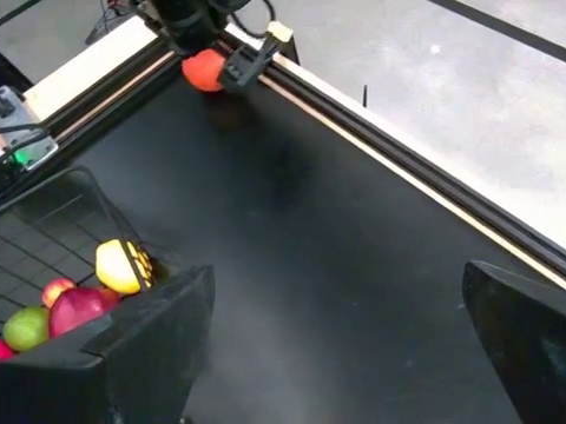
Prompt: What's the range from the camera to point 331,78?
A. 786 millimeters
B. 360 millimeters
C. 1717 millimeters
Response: C

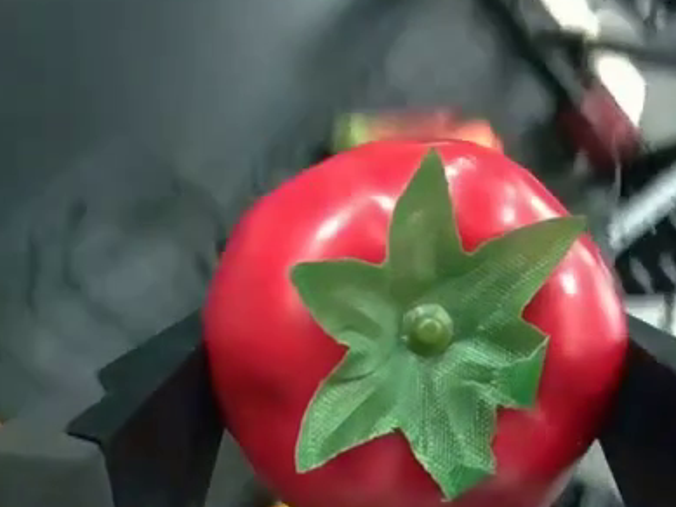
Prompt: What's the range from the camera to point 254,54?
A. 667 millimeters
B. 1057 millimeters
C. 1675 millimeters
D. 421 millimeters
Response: D

